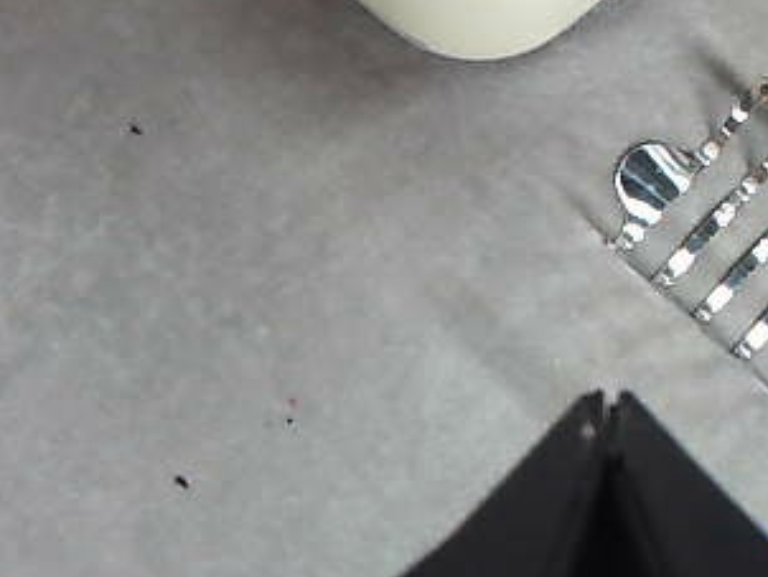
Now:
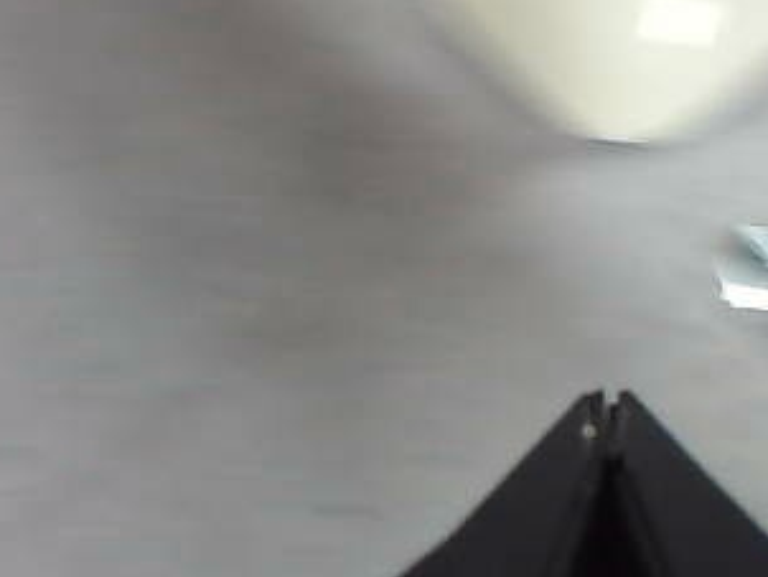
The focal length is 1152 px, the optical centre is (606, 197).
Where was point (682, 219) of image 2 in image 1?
[555, 138]
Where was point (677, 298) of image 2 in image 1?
[552, 225]
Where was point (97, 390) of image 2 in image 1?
out of view
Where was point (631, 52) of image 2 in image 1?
out of view
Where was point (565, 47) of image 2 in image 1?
out of view
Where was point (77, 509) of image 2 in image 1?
out of view
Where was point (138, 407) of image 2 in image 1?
out of view
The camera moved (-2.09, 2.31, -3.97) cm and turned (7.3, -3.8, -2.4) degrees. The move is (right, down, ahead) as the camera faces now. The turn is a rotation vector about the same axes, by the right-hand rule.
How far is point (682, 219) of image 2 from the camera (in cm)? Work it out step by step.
Same point in image 1: (555, 138)
Lens distortion: small
Corrected for the turn = (555, 138) rotated by (-7.3, 3.8, 2.4) degrees = (631, 285)
Disparity in y = 285 - 219 = 66 px
Pixels from centre = 285 - 197 = 88 px
Depth = (focal length × move down - pixels from centre × move ahead) / disparity = (1152 × 2.31 - 88 × (-3.97)) / 66 = (2661.12 - (-349.36)) / 66 = 3010.48 / 66 = 45.6 cm
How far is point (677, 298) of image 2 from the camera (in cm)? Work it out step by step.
Same point in image 1: (552, 225)
Lens distortion: small
Corrected for the turn = (552, 225) rotated by (-7.3, 3.8, 2.4) degrees = (624, 372)
Disparity in y = 372 - 298 = 74 px
Pixels from centre = 372 - 197 = 175 px
Depth = (focal length × move down - pixels from centre × move ahead) / disparity = (1152 × 2.31 - 175 × (-3.97)) / 74 = (2661.12 - (-694.75)) / 74 = 3355.87 / 74 = 45.3 cm
